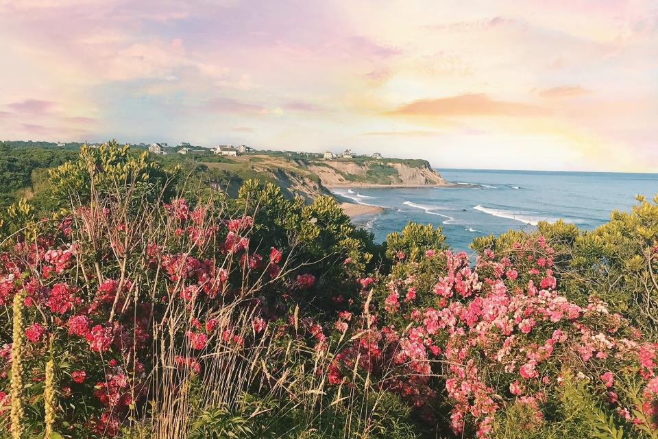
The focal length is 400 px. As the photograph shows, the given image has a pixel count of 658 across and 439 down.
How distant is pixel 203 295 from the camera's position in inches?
231

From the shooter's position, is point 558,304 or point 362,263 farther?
point 362,263

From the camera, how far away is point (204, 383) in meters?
3.94

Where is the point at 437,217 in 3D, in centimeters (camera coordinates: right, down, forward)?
(1675, -26, 6094)

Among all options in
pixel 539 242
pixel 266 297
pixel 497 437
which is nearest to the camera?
pixel 497 437

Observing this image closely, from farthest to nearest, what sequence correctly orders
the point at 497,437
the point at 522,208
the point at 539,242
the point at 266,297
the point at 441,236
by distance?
the point at 522,208, the point at 441,236, the point at 539,242, the point at 266,297, the point at 497,437

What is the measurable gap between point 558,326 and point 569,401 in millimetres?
2531

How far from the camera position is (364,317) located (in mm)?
6965

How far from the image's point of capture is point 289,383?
15.1 ft

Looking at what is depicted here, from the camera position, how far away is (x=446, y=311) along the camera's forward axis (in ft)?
23.9

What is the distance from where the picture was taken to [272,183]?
45.9 ft

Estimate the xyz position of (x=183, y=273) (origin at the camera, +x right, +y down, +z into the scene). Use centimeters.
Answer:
(-178, 66, 484)

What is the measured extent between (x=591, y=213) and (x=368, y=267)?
65.9m

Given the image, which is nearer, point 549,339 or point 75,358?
point 75,358

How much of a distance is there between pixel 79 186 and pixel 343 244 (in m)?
8.66

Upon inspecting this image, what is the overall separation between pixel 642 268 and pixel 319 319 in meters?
8.79

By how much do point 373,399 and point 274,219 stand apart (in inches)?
335

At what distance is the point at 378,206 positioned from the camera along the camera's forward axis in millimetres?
71625

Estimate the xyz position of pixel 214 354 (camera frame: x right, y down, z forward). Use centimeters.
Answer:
(-109, 128, 375)

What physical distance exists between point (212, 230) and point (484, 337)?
4.67 meters

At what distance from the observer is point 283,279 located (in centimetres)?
755

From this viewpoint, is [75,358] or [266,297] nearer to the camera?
[75,358]

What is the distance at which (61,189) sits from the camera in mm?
13023
